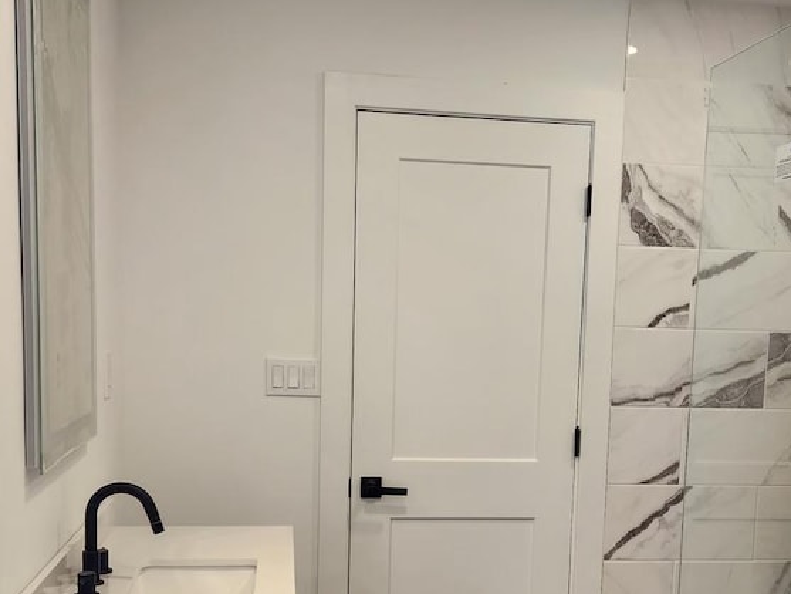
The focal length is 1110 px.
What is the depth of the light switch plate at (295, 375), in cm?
318.8
